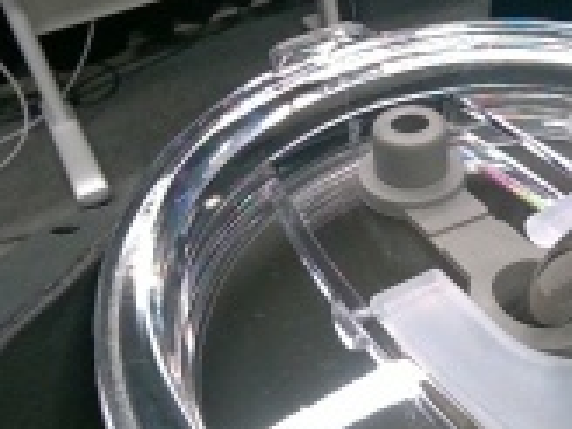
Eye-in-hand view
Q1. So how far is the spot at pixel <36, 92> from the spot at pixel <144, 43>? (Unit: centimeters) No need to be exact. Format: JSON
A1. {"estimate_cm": 34}

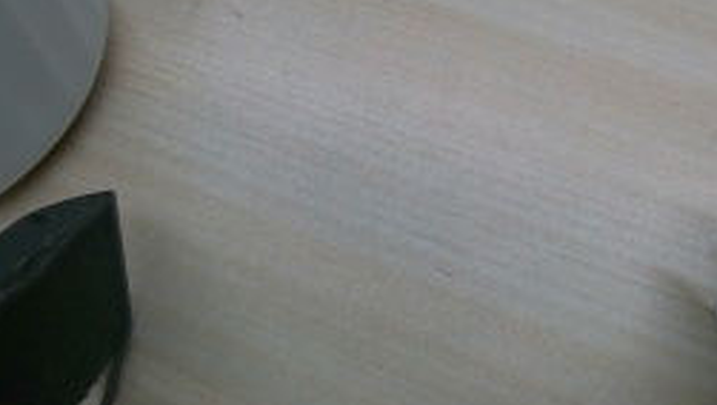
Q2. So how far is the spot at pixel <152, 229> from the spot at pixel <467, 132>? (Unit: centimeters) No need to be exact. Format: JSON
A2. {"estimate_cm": 6}

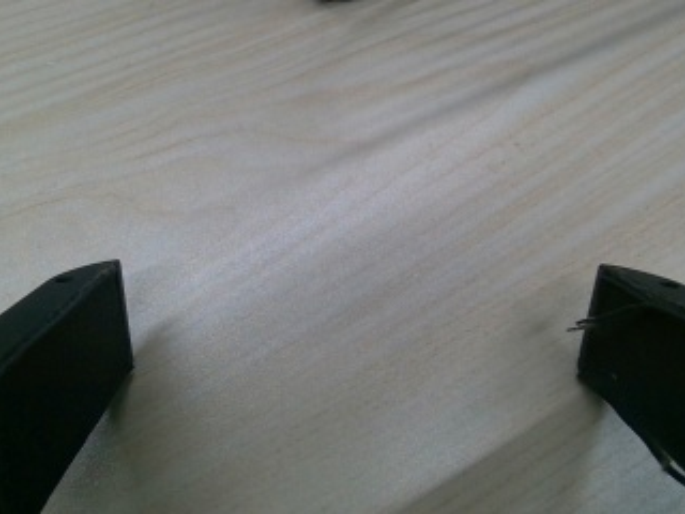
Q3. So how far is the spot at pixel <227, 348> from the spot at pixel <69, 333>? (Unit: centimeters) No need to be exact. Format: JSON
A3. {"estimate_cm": 4}

